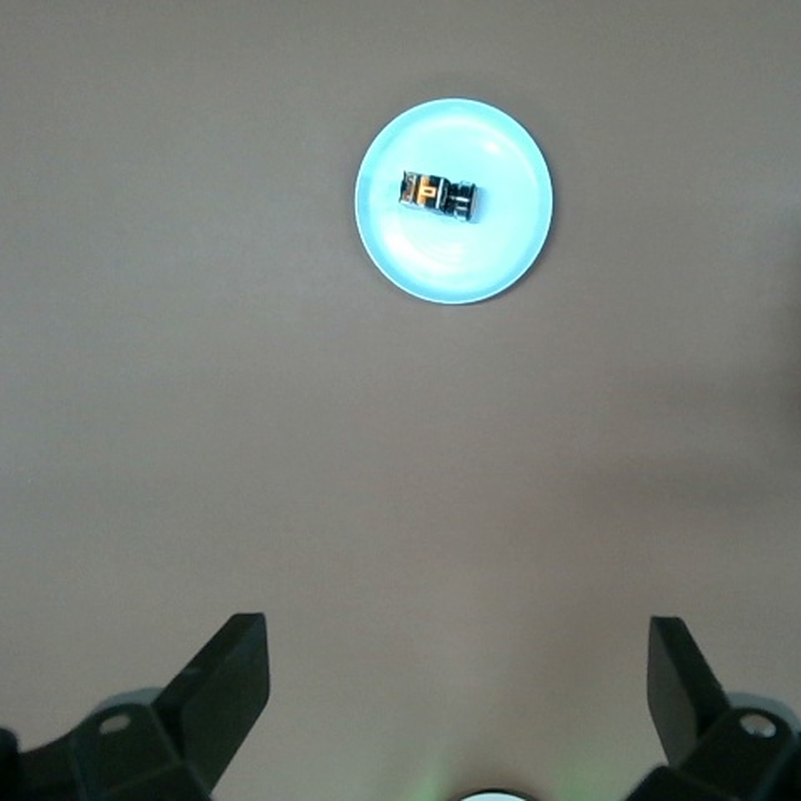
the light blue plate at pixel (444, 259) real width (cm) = 18
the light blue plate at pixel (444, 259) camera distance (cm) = 62
